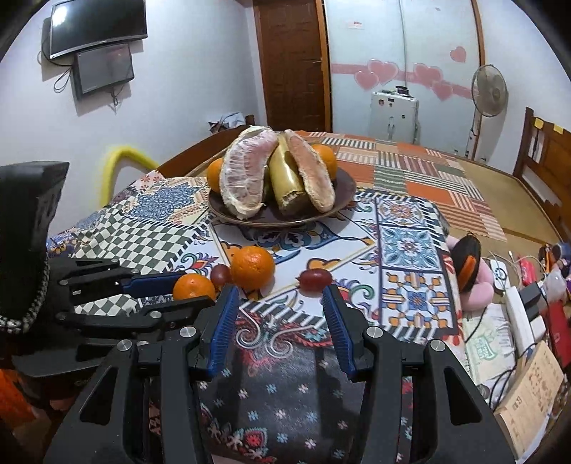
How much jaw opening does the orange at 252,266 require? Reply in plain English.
Side to side, the width of the orange at 252,266 is about 36 millimetres.

